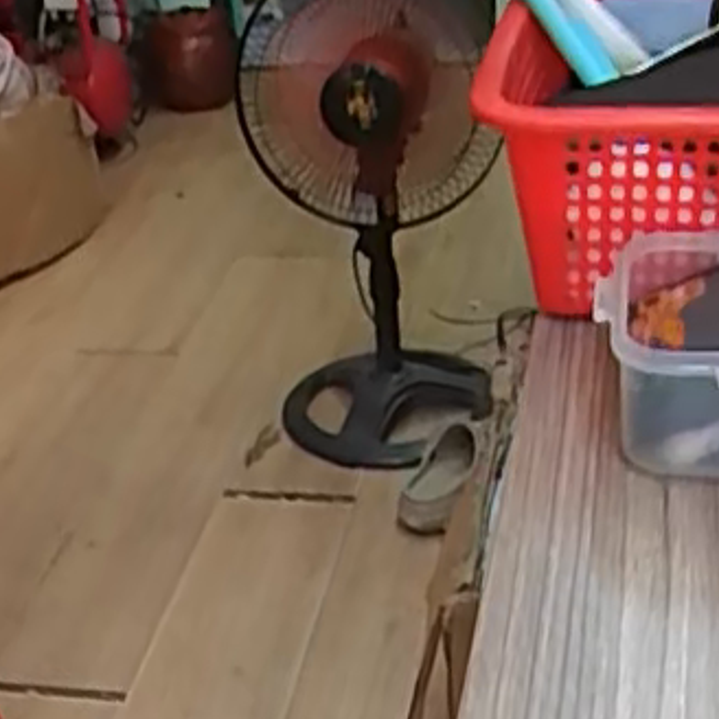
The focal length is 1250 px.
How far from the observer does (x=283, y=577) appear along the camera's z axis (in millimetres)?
1544

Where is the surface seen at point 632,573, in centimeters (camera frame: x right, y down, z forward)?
(8.1, 6.3, 36.9)

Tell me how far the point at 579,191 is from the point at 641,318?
58 millimetres

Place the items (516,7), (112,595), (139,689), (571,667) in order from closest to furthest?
(571,667) < (516,7) < (139,689) < (112,595)

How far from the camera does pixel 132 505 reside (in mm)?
1657

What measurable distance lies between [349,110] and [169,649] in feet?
2.220

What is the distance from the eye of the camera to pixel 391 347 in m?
1.881

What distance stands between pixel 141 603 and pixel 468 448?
1.540 ft

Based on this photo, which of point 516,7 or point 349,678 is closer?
point 516,7

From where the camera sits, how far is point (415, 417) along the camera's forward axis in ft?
5.792

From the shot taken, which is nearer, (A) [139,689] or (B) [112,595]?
(A) [139,689]

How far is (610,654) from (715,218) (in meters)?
0.182

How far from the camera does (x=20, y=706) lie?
4.499 feet

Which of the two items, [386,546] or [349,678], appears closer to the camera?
[349,678]

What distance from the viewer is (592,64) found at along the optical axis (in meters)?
0.560

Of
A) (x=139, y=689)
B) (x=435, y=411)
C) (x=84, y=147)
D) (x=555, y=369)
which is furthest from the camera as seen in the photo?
(x=84, y=147)

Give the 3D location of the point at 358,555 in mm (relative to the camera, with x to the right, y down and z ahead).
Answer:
(-1, 246, 1553)

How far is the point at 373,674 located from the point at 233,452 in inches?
21.72

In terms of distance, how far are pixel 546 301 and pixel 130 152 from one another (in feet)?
8.183

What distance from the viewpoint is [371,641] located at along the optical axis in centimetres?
142.8

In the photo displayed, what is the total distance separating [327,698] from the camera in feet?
4.439

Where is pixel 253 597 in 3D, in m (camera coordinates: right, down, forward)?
(-0.130, 0.291, 1.516)

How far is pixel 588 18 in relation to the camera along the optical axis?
0.562 metres
